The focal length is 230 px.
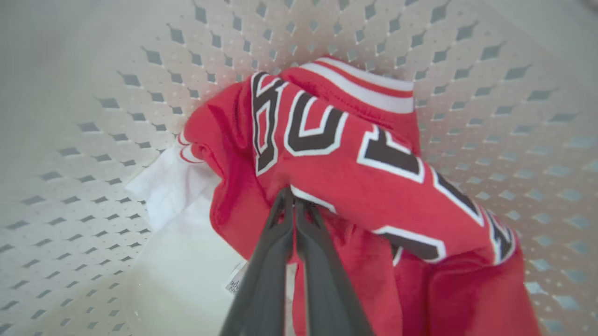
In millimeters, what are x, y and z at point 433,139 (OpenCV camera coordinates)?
(86, -24, 146)

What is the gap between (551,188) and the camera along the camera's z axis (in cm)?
9.9

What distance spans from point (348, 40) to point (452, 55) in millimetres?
56

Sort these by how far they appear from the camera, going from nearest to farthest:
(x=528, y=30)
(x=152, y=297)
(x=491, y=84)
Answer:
(x=528, y=30) → (x=491, y=84) → (x=152, y=297)

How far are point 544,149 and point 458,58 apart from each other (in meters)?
0.056

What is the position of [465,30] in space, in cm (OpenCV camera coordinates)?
(6.7, -6.0, 8.9)

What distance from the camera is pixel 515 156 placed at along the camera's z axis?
109mm

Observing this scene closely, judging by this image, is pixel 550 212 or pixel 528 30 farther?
pixel 550 212

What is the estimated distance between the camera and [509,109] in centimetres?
9.9

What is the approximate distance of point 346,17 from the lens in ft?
0.386

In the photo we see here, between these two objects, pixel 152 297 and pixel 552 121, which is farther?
pixel 152 297

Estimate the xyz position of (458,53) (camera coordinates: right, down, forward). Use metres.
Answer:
(0.071, -0.055, 0.099)

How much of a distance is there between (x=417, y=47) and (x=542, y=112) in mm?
60

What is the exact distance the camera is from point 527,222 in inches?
4.40

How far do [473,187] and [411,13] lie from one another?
4.24 inches

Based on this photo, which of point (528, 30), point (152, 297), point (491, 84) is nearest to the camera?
point (528, 30)

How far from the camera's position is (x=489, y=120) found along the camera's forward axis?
11.0 cm

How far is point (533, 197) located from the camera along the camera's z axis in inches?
4.23

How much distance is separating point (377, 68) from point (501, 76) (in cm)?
6.3

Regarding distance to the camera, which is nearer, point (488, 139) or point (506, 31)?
point (506, 31)

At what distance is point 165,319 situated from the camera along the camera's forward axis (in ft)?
0.638

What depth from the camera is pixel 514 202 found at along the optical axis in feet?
0.385

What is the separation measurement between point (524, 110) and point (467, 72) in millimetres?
29
